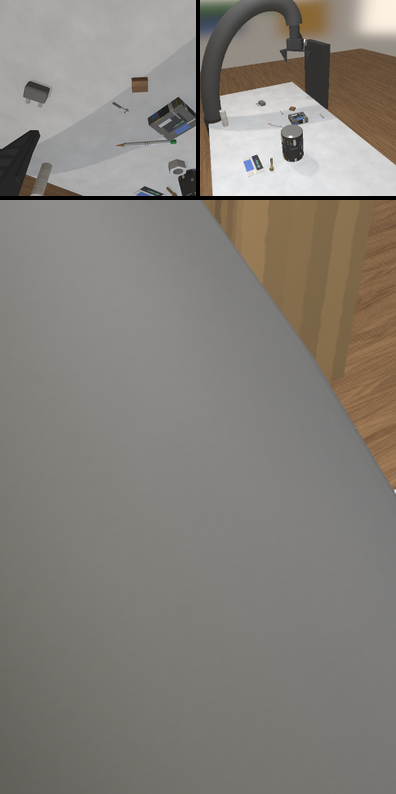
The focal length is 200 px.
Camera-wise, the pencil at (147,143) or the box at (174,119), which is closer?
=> box
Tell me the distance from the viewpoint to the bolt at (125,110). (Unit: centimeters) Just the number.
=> 37.3
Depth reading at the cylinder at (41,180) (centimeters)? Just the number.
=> 46.9
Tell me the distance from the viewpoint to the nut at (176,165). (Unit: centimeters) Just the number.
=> 44.8
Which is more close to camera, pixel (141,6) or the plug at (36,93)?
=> pixel (141,6)
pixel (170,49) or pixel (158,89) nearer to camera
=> pixel (170,49)
